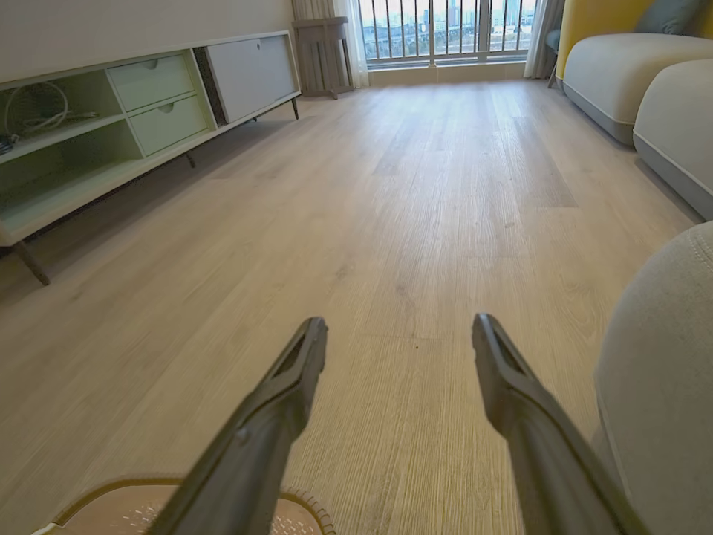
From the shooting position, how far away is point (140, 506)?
1.357 feet

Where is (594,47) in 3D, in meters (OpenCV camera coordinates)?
(1.288, -1.199, 1.848)

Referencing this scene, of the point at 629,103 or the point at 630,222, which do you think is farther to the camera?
the point at 629,103

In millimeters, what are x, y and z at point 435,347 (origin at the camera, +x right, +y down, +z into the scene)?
(153, 156, 699)

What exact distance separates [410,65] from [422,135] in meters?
2.25

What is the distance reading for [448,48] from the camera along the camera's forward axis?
3681 millimetres

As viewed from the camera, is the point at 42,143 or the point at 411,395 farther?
the point at 42,143

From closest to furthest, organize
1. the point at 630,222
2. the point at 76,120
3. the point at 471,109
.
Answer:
1. the point at 630,222
2. the point at 76,120
3. the point at 471,109

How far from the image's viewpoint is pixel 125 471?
23.09 inches

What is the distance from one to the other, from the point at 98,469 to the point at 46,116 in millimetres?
1236

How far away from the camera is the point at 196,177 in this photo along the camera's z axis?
1808mm

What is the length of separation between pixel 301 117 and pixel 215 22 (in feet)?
2.46

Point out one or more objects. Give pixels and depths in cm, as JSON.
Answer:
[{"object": "low pale cabinet", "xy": [166, 103], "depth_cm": 149.8}]

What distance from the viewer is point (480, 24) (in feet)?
11.55

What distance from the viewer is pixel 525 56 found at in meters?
3.48

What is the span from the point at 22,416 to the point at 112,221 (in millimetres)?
921

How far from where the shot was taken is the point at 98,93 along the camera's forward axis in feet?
4.23

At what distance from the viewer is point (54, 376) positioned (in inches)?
31.52
